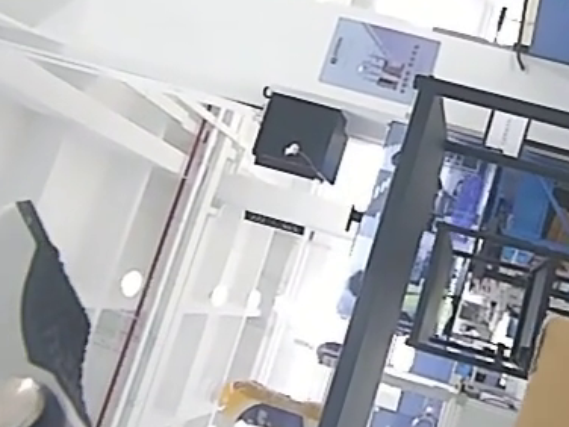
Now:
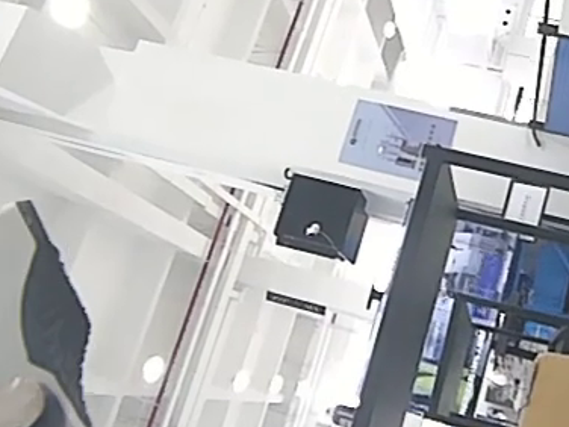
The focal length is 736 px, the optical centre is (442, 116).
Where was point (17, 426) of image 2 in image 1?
on the gripper
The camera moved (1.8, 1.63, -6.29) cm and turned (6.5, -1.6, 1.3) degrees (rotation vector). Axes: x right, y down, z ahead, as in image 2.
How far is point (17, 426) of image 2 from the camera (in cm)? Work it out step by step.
Match in image 1: it moves with the camera, so can't triangulate
Depth by eye ≈ 7.6 cm
